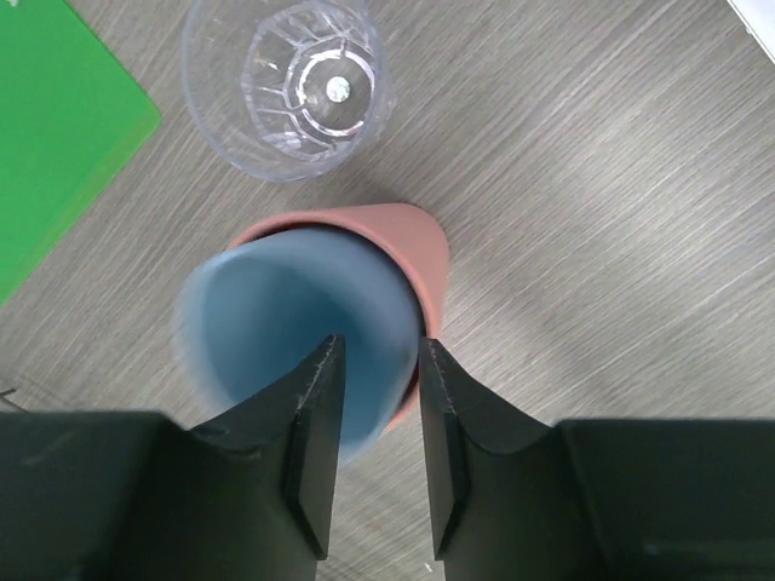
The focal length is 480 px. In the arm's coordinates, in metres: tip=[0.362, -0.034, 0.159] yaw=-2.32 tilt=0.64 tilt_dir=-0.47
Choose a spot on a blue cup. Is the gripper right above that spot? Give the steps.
Blue cup: pixel (268, 328)
Going straight down, the gripper lands at: (433, 258)
Gap right in the picture ~ -0.041 m
Gap up in the picture ~ 0.000 m
Picture right, in the arm's axes = (cos(yaw), sin(yaw)) = (cos(-2.32), sin(-2.32)) = (-0.681, -0.732)
Picture up, in the arm's axes = (-sin(yaw), cos(yaw)) = (0.732, -0.681)
Move = gap right * picture right + gap up * picture up = -0.041 * (-0.681, -0.732) + 0.000 * (0.732, -0.681) = (0.028, 0.030) m
Goal = tip + move = (0.362, -0.034) + (0.028, 0.030) = (0.390, -0.004) m
Distance to move = sqrt(0.028**2 + 0.030**2) = 0.041 m
Lined up (within 0.02 m)? 0.041 >= 0.02, so no
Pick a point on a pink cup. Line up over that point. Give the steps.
Pink cup: pixel (406, 248)
Going straight down, the gripper lands at: (433, 258)
Gap right in the picture ~ 0.004 m
Gap up in the picture ~ 0.027 m
Picture right, in the arm's axes = (cos(yaw), sin(yaw)) = (cos(-2.32), sin(-2.32)) = (-0.681, -0.732)
Picture up, in the arm's axes = (-sin(yaw), cos(yaw)) = (0.732, -0.681)
Move = gap right * picture right + gap up * picture up = 0.004 * (-0.681, -0.732) + 0.027 * (0.732, -0.681) = (0.017, -0.021) m
Goal = tip + move = (0.362, -0.034) + (0.017, -0.021) = (0.379, -0.055) m
Distance to move = sqrt(0.017**2 + (-0.021)**2) = 0.027 m
Lined up before moving (within 0.02 m)? 0.027 >= 0.02, so no
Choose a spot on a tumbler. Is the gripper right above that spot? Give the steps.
Tumbler: pixel (288, 88)
Going straight down, the gripper lands at: (433, 258)
Gap right in the picture ~ -0.084 m
Gap up in the picture ~ 0.096 m
Picture right, in the arm's axes = (cos(yaw), sin(yaw)) = (cos(-2.32), sin(-2.32)) = (-0.681, -0.732)
Picture up, in the arm's axes = (-sin(yaw), cos(yaw)) = (0.732, -0.681)
Move = gap right * picture right + gap up * picture up = -0.084 * (-0.681, -0.732) + 0.096 * (0.732, -0.681) = (0.127, -0.004) m
Goal = tip + move = (0.362, -0.034) + (0.127, -0.004) = (0.489, -0.038) m
Distance to move = sqrt(0.127**2 + (-0.004)**2) = 0.127 m
Lined up (within 0.02 m)? 0.127 >= 0.02, so no
